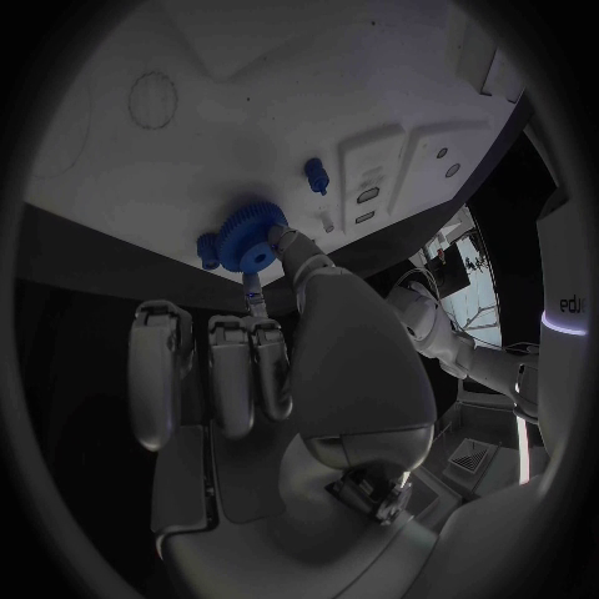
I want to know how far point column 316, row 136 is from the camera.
From the lens, point column 316, row 136 is about 8.6 centimeters away.

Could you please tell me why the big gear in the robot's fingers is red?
The big gear is actually blue, not red.

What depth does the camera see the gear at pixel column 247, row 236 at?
The gear at pixel column 247, row 236 lies at roughly 12.4 centimeters from the camera.

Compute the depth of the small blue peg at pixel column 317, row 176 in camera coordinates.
The camera is separated from the small blue peg at pixel column 317, row 176 by 10.2 centimeters.

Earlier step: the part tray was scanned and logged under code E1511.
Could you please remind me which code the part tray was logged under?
Code E1511

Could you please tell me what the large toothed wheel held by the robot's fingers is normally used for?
It is normally used to transmit rotation or torque between parts of a mechanism.

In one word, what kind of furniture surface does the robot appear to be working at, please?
Table

